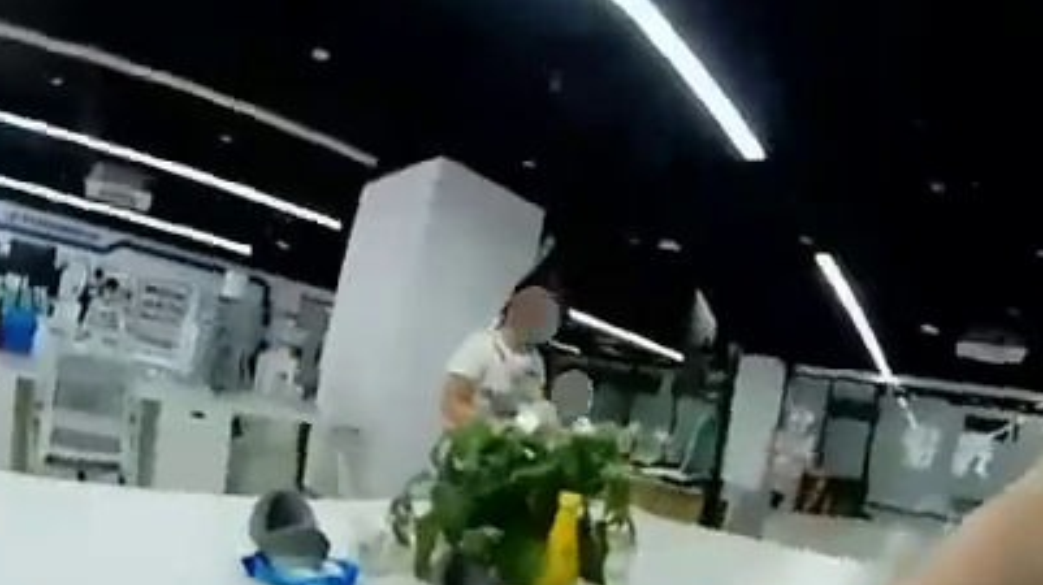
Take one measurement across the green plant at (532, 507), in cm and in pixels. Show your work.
Real span ~ 38.1 cm
Edge pixels: (399, 497), (630, 516)
Span in pixels = sqrt((630 - 399)**2 + (516 - 497)**2) = 232 px
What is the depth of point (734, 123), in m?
2.37
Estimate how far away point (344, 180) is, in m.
4.20
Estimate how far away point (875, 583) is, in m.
1.22
